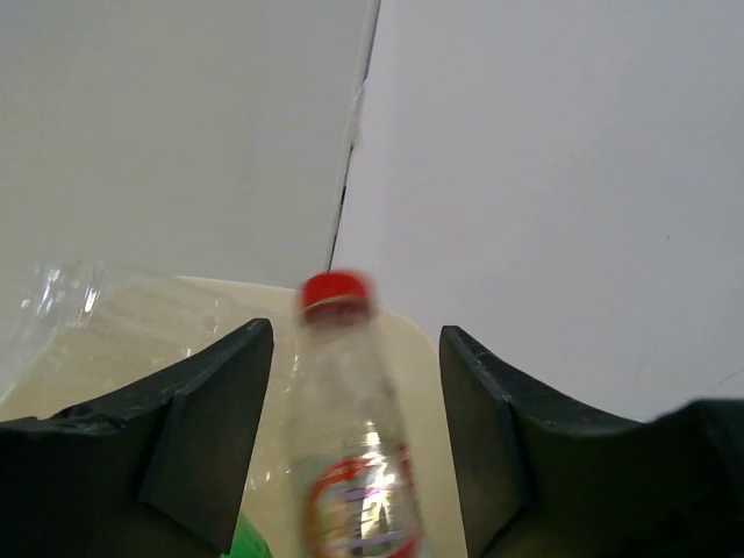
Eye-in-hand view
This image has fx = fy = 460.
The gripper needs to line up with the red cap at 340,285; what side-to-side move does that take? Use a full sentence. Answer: The left/right displacement of the red cap at 340,285 relative to the tool tip is 1.2cm left.
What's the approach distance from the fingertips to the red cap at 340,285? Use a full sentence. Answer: Moving straight along its axis, the tool tip reaches the level of the red cap at 340,285 after 7.2cm.
